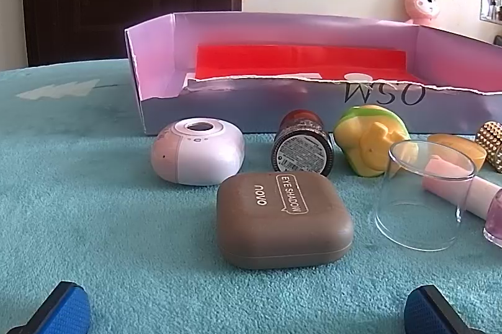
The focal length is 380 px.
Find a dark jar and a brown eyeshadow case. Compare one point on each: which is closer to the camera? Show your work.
Dark jar: at (303, 145), depth: about 17.7 cm
Brown eyeshadow case: at (284, 222), depth: about 12.4 cm
Depths: 12.4 < 17.7
Answer: brown eyeshadow case
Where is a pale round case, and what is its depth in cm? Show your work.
Location: (197, 151)
Edge pixels: (150, 148), (244, 154)
Span in pixels = sqrt((244 - 150)^2 + (154 - 148)^2) = 94 px
Actual span: about 4.4 cm
Depth = focal length * actual span / span in pixels = 380 * 4.4 / 94 = 17.8 cm
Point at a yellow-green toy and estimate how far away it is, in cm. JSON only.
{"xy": [370, 142], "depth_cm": 17.6}
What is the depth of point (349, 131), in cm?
18.2
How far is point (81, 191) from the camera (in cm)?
17.4
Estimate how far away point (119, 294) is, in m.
0.12
